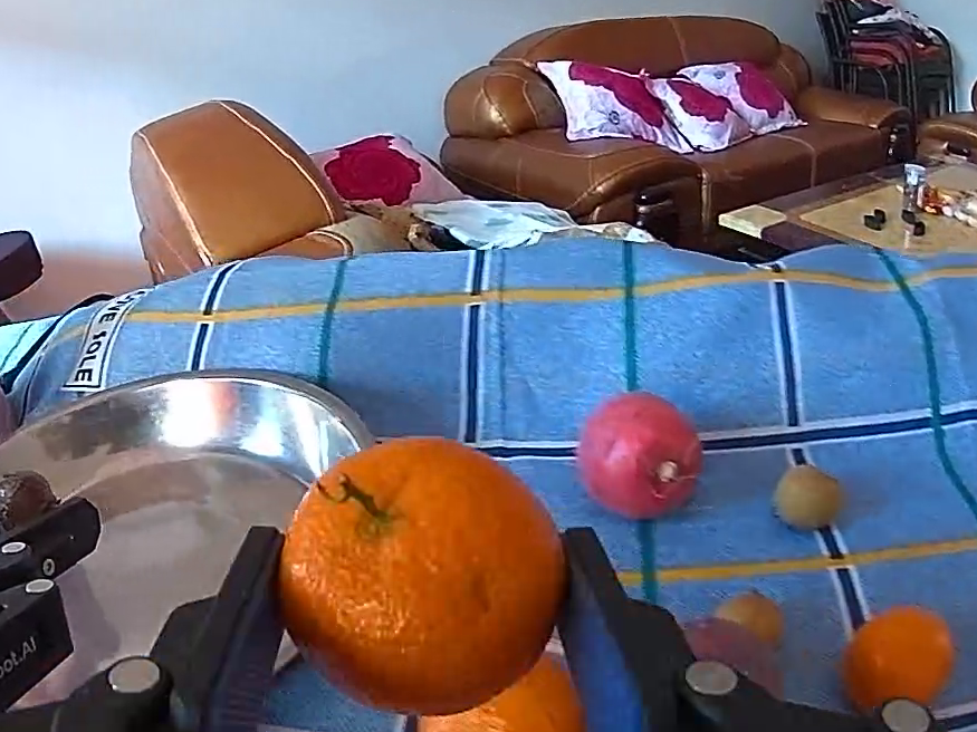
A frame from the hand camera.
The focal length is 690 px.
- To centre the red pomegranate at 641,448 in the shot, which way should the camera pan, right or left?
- right
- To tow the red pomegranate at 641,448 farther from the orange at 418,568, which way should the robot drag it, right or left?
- right
